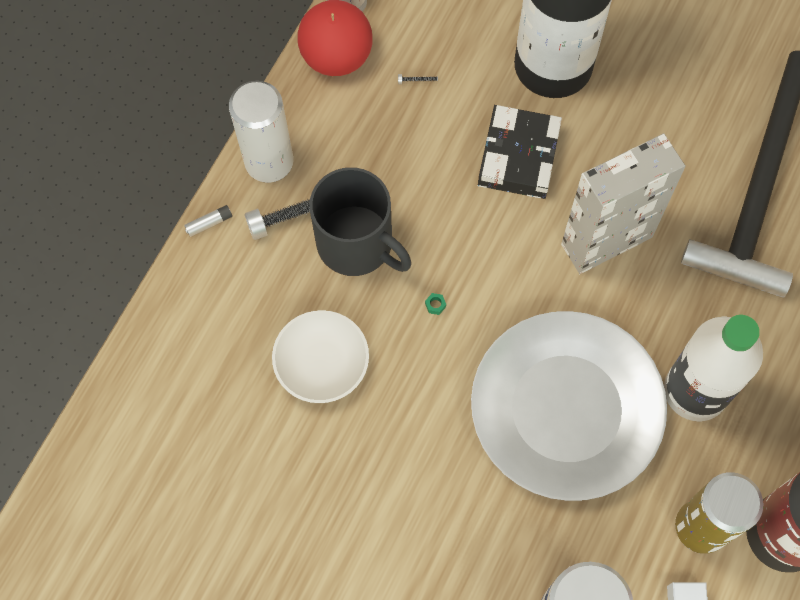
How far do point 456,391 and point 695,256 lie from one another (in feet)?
0.930

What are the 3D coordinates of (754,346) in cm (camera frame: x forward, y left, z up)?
(114.6, -31.7, -4.2)

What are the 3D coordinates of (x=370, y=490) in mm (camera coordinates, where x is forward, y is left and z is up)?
(1267, 29, -188)

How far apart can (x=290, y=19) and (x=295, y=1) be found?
3.7 cm

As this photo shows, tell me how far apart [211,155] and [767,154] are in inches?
41.14

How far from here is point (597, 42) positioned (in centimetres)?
133.5

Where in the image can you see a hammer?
(756, 201)

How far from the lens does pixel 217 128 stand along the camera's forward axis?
7.040 feet

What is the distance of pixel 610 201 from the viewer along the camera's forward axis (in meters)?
1.178

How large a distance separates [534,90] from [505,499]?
0.453m

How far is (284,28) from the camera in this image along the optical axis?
2209 mm

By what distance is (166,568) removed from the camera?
1.243 metres

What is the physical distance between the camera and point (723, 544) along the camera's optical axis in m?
1.190

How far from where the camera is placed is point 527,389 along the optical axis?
51.03 inches

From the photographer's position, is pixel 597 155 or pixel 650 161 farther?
pixel 597 155

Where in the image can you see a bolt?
[262, 222]

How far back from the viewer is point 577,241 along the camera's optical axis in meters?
1.296

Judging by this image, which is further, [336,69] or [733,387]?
[336,69]

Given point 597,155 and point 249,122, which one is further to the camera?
point 597,155
